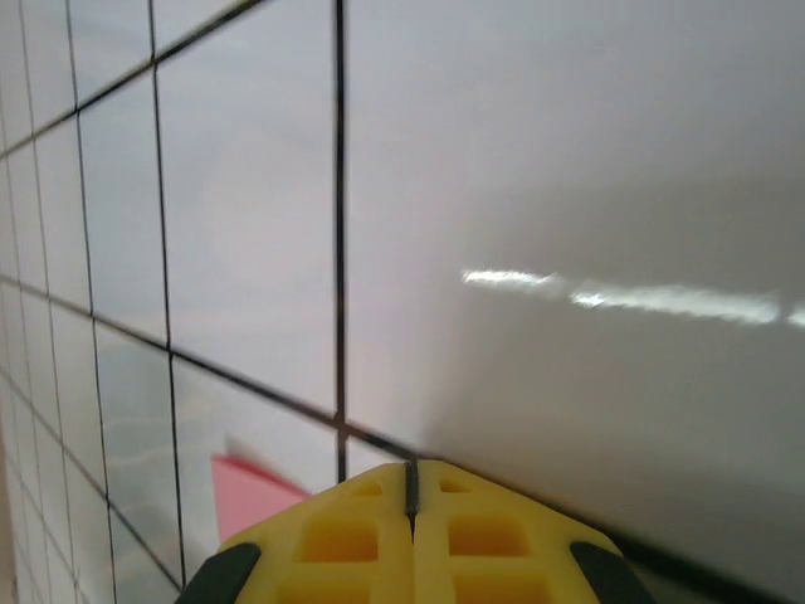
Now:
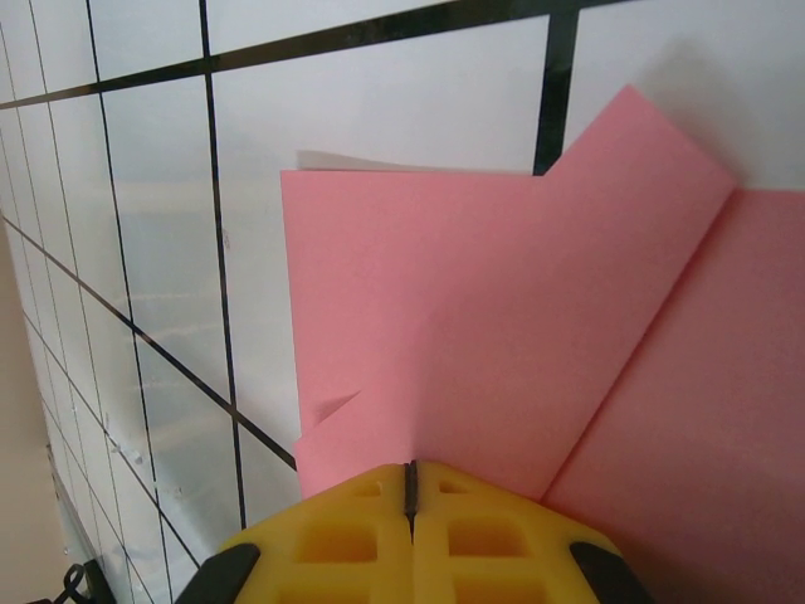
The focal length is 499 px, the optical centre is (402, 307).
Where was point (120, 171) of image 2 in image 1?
[103, 381]
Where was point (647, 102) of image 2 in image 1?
hidden
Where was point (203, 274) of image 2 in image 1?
[162, 483]
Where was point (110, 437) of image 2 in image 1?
[80, 589]
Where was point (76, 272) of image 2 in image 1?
[60, 436]
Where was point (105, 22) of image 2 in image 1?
[98, 278]
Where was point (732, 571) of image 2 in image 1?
out of view
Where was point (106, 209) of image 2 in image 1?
[90, 401]
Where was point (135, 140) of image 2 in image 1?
[115, 366]
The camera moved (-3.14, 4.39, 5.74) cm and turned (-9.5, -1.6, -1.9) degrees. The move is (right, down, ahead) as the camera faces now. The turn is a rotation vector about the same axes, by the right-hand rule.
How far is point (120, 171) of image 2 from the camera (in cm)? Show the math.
In image 1: (103, 381)
Lens distortion: small
Corrected for the turn = (103, 381) rotated by (9.5, 1.6, 1.9) degrees = (123, 288)
Parallax in y = 288 - 171 = 117 px
Pixels from centre = 288 - 307 = -19 px
Depth = (focal length * move down - pixels from centre * move ahead) / parallax = (499 * 4.39 - (-19) * 5.74) / 117 = (2190.61 - (-109.06)) / 117 = 2299.67 / 117 = 19.7 cm
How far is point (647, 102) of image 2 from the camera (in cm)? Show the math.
In image 1: hidden, so can't triangulate
Estimated depth ~ 5.4 cm
